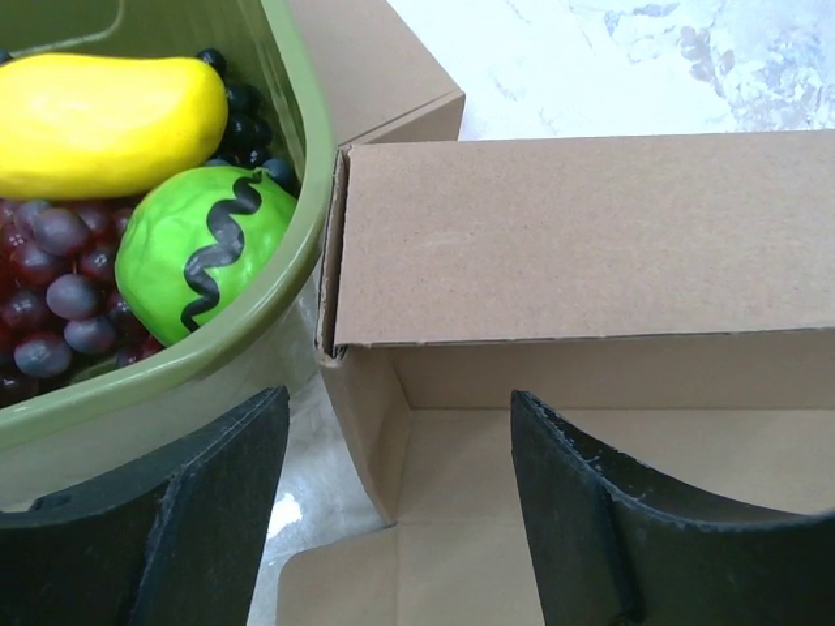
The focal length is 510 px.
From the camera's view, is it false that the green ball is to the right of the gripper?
yes
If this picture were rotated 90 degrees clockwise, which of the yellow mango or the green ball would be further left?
the green ball
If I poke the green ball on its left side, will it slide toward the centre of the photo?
yes
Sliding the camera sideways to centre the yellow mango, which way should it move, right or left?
left
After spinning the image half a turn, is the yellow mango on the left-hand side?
no
